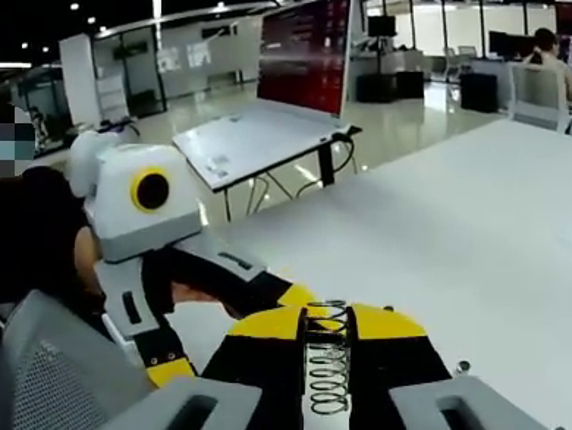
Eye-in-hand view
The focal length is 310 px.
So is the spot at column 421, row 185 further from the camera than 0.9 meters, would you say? nope
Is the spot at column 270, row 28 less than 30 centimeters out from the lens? nope
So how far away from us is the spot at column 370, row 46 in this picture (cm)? 456.4
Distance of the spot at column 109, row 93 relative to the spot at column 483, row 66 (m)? 6.562
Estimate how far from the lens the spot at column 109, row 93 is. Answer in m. 4.910
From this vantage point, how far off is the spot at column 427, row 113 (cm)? 379.3
